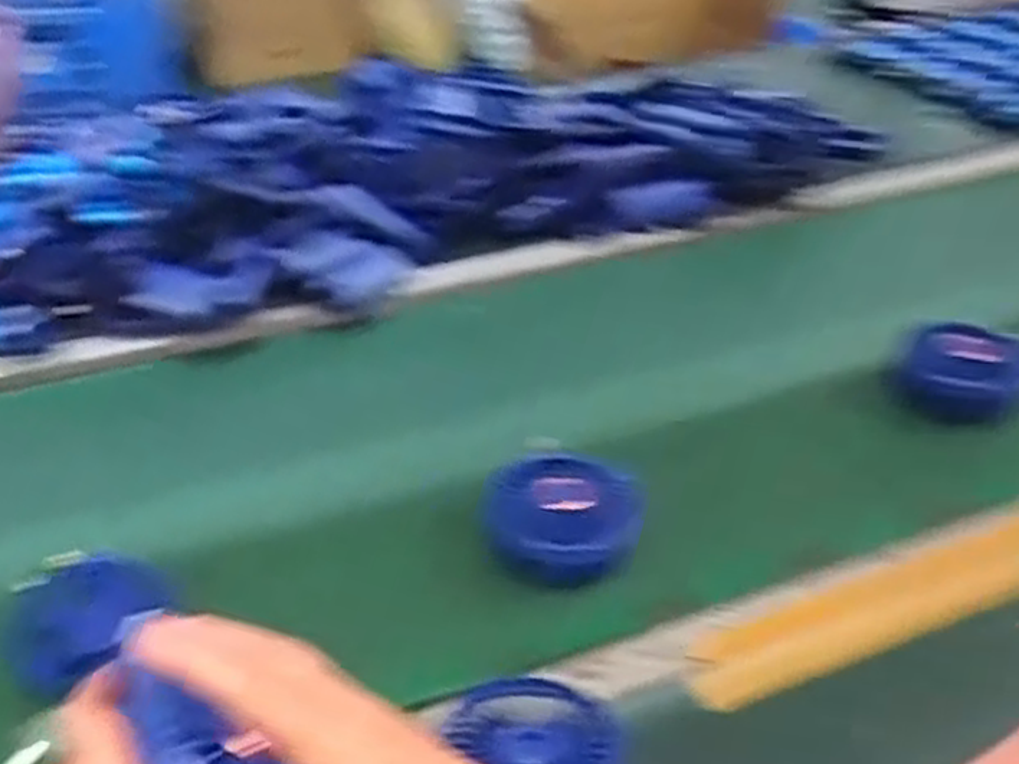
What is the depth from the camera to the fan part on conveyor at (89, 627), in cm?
62.8
